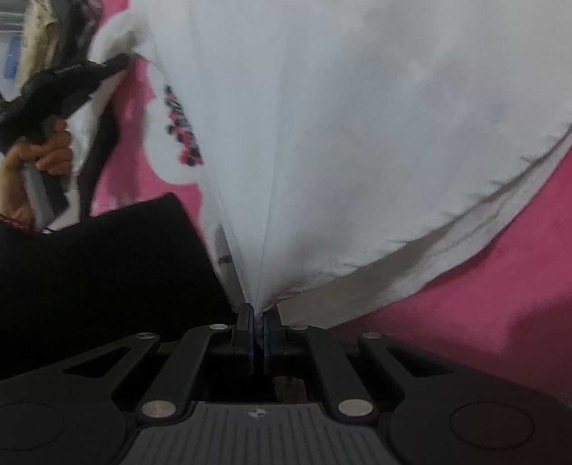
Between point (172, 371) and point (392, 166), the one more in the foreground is point (172, 371).
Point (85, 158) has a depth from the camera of 44 cm.
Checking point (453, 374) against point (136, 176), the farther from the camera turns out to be point (136, 176).
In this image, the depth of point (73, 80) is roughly 28 cm.
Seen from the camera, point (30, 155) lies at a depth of 27 cm.
